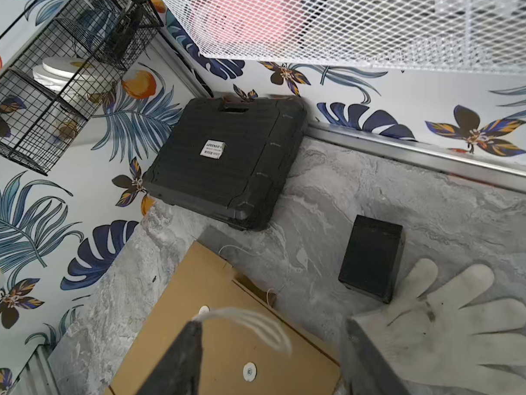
Q: To slide the small black box at column 375, row 244 away from the centre of the photo, which side of it should I push, right or left?
A: left
Q: Splitting the image down the middle and listing items per half, on which half's list, right or left, does the white glove appear?
A: right
